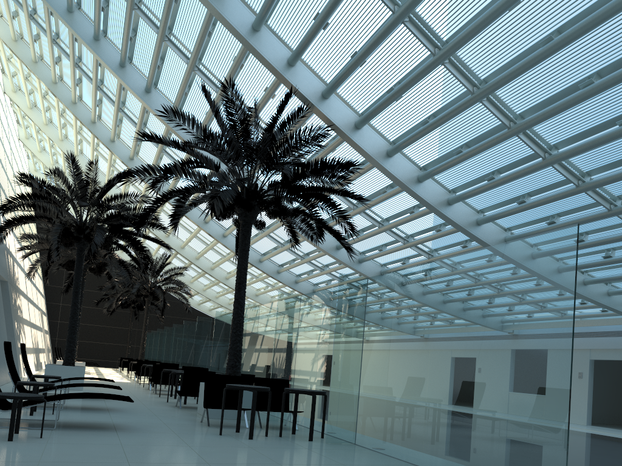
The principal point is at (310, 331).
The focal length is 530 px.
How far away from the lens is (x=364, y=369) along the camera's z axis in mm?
8248

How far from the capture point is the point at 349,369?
27.2 feet

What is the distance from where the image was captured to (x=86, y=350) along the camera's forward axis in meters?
37.9

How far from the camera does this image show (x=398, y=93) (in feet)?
33.3

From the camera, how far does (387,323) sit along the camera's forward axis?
7.76 m

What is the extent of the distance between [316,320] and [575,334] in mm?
12637

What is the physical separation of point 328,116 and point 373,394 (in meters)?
6.63

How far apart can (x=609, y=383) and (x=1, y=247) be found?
22.1 metres

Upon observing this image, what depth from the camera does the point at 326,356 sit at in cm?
960

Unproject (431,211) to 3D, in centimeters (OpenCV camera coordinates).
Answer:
(289, -288, 1271)

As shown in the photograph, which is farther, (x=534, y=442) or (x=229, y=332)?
(x=229, y=332)

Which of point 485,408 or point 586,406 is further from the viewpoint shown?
point 586,406

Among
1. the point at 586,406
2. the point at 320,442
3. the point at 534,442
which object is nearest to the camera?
the point at 534,442

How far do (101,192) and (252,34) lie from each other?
21.2 ft

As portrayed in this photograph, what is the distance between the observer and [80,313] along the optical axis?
807 inches

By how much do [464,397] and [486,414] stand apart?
40 centimetres

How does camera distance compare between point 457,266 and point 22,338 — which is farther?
point 22,338

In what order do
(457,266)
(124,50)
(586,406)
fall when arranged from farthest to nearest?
(586,406) > (124,50) > (457,266)

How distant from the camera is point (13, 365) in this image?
9.90 meters

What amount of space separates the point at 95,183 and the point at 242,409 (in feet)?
30.5

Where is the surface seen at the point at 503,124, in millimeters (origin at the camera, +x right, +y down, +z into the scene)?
(3506, -3762, 9627)

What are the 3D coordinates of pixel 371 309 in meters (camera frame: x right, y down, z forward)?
(0.94, -0.34, 8.25)

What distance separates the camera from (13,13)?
18.7m
